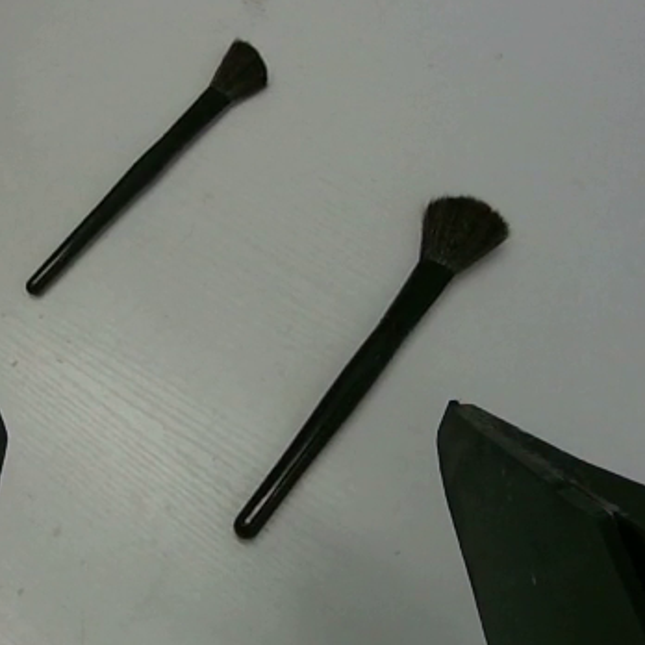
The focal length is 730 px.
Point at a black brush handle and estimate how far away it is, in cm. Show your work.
Pixel: (427, 282)
Edge pixels: (243, 539), (438, 266)
Span in pixels = sqrt((438 - 243)^2 + (539 - 266)^2) = 335 px
Actual span: about 14.9 cm
Depth = focal length * actual span / span in pixels = 730 * 14.9 / 335 = 32.5 cm
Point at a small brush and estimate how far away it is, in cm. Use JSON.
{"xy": [464, 227], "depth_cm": 33.9}
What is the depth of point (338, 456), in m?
0.308
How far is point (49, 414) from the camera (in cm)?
31.4
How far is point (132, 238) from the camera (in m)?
0.348
